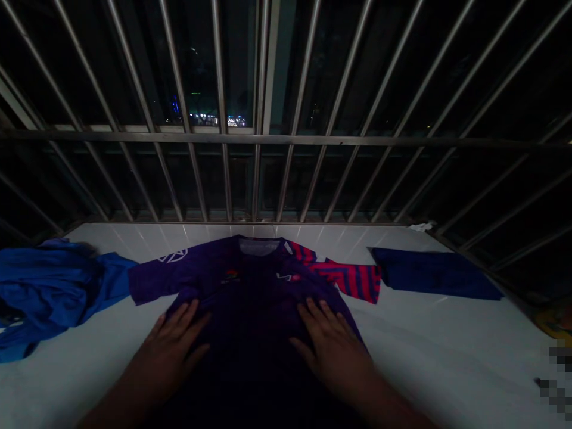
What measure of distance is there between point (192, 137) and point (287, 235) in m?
0.623

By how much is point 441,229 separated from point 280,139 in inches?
30.91

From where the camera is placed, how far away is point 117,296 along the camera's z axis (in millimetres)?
417

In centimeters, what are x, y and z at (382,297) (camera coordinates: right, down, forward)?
(24.3, 28.4, 54.3)

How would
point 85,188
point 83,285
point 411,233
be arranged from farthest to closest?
point 411,233 → point 85,188 → point 83,285

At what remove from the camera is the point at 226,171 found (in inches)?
22.97

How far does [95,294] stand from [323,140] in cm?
81.6

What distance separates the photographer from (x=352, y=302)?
1.681ft

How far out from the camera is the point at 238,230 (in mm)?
815

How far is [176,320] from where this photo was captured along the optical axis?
0.358 m

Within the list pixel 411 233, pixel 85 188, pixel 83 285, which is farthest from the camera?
pixel 411 233

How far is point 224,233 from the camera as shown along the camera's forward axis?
820mm

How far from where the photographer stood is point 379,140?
59.1 centimetres

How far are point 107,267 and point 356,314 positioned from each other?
2.252 feet

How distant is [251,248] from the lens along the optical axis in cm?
63.8

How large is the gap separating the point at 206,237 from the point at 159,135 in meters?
0.565

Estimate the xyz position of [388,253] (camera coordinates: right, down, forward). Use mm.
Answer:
(311, 159, 650)

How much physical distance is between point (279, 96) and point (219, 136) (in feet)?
0.725

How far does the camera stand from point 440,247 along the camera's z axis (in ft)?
2.721

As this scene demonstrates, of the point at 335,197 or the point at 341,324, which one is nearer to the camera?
the point at 341,324

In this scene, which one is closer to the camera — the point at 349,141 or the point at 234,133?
the point at 234,133

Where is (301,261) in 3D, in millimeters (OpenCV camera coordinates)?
(45, 195, 606)

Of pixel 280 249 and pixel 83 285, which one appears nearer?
pixel 83 285
